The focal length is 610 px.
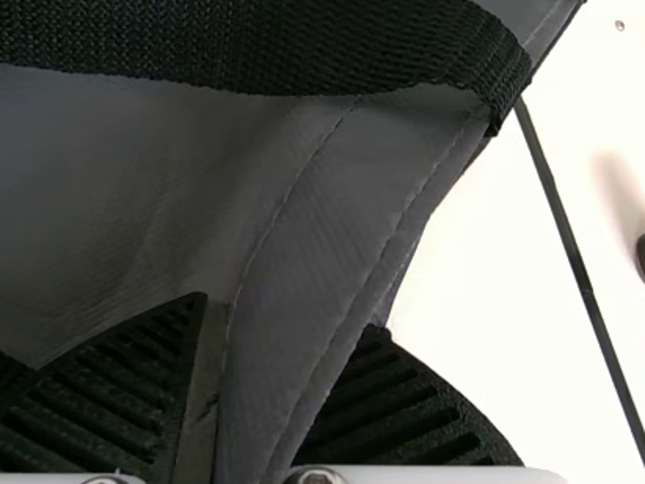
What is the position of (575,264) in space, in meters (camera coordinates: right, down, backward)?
(0.214, 0.020, -0.533)

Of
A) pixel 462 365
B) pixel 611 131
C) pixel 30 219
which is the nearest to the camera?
pixel 30 219

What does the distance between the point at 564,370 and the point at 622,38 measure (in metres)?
0.41

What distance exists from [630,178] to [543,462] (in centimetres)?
31.5

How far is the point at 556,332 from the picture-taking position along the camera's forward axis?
0.49m

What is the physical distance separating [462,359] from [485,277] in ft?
0.23

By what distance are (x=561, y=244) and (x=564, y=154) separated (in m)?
0.09

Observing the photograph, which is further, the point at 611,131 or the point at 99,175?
the point at 611,131

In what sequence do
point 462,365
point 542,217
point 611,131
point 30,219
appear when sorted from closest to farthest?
point 30,219 → point 462,365 → point 542,217 → point 611,131

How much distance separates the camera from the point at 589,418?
1.584 ft

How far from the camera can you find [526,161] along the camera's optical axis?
0.54 m

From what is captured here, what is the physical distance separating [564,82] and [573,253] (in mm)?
182

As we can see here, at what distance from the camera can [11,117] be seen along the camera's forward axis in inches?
7.36

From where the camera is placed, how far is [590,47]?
2.157 ft

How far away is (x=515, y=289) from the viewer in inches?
19.14

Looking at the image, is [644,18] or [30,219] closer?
[30,219]

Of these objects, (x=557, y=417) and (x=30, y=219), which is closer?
(x=30, y=219)

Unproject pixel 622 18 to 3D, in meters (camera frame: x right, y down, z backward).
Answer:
(0.336, -0.251, -0.712)

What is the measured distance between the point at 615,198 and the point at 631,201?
2.4 centimetres

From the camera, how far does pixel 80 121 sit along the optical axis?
19.6 cm

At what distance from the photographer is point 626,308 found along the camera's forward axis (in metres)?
0.55

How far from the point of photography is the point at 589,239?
554 millimetres

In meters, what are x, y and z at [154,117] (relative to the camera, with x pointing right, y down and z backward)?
(-0.057, -0.042, -0.205)
